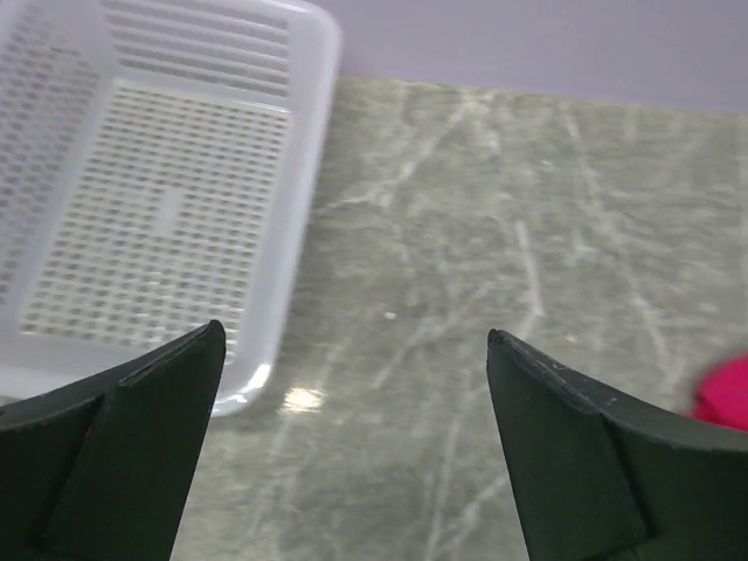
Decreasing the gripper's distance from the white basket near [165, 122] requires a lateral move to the left.
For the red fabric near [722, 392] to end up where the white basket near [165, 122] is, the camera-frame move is 519 millimetres to the left, 258 millimetres up and 50 millimetres forward.
